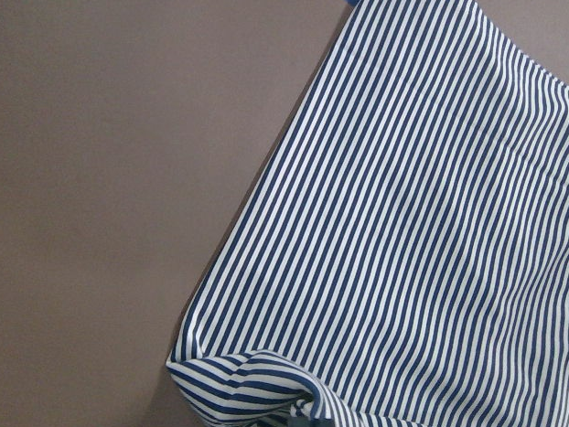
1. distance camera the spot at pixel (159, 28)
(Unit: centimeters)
27.2 centimeters
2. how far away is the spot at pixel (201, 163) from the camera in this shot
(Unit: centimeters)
26.6 centimeters
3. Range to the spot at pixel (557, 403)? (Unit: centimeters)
30.8 centimeters
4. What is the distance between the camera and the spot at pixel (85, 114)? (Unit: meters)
0.254 meters
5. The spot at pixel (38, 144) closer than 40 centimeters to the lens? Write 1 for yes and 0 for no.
1
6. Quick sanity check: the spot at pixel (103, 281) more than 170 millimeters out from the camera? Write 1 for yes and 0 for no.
1
